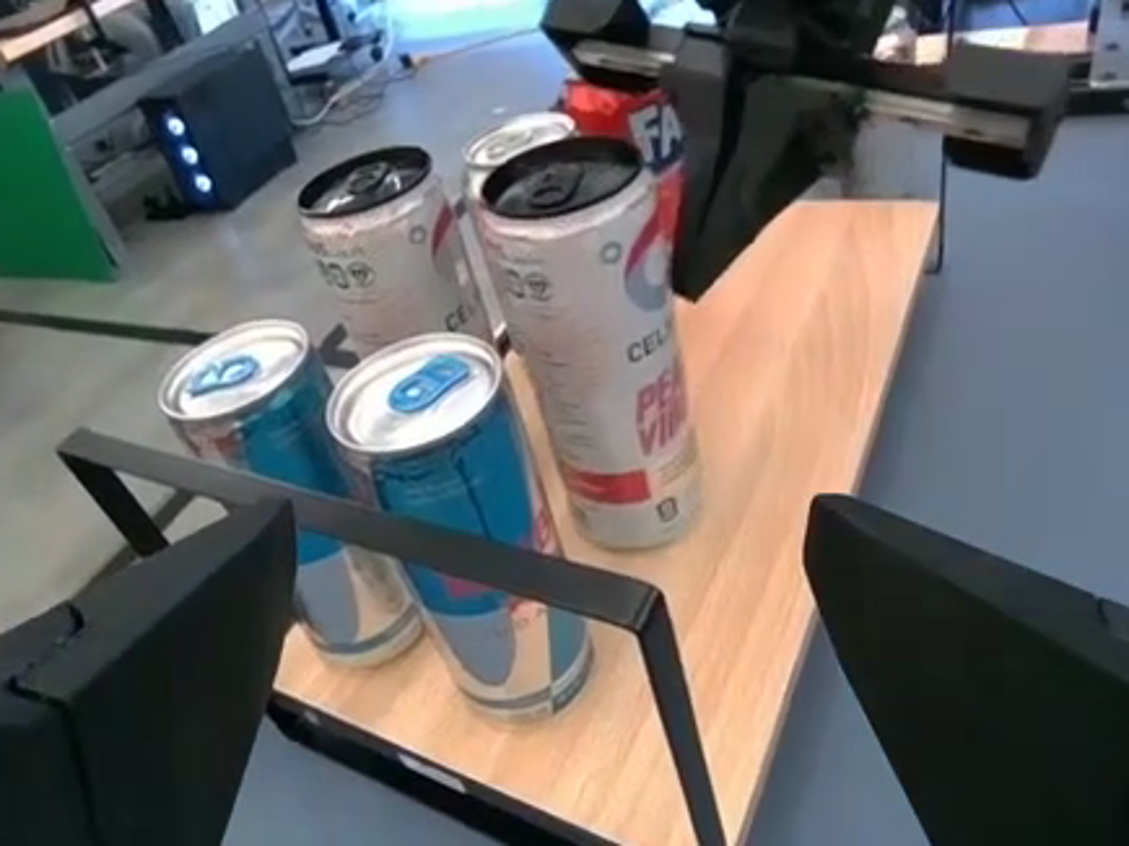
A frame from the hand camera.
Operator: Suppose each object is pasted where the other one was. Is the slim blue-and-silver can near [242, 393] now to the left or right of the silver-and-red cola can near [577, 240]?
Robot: Right.
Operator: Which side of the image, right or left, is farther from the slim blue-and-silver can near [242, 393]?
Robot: Right.
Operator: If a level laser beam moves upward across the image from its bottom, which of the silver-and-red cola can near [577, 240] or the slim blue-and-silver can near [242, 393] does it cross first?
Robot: The slim blue-and-silver can.
